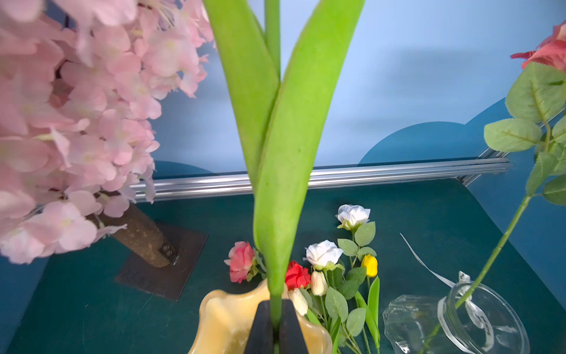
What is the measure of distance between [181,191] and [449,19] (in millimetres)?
569

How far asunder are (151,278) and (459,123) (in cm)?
78.7

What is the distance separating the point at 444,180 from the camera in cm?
62.9

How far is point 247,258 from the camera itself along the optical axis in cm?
39.4

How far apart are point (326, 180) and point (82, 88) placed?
47.7cm

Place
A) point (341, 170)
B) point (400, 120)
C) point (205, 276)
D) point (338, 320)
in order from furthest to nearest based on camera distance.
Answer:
point (341, 170) → point (400, 120) → point (205, 276) → point (338, 320)

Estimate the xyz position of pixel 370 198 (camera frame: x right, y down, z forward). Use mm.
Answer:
(259, 27, 563)

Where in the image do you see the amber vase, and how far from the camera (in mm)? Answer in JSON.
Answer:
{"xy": [226, 319], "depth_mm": 201}

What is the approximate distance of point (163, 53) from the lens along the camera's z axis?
0.455 feet

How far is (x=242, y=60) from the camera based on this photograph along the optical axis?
60 millimetres

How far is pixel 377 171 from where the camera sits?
545 millimetres

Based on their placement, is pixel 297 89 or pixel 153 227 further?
pixel 153 227

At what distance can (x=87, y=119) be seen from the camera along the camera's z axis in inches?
5.70

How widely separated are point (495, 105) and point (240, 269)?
67.3cm

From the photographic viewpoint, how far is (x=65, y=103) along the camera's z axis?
136mm

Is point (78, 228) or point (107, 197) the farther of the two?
point (107, 197)

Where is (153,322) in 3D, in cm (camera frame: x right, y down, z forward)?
(-23.5, 23.2, 36.7)

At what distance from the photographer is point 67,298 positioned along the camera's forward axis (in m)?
0.38

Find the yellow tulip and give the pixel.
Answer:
(284,159)
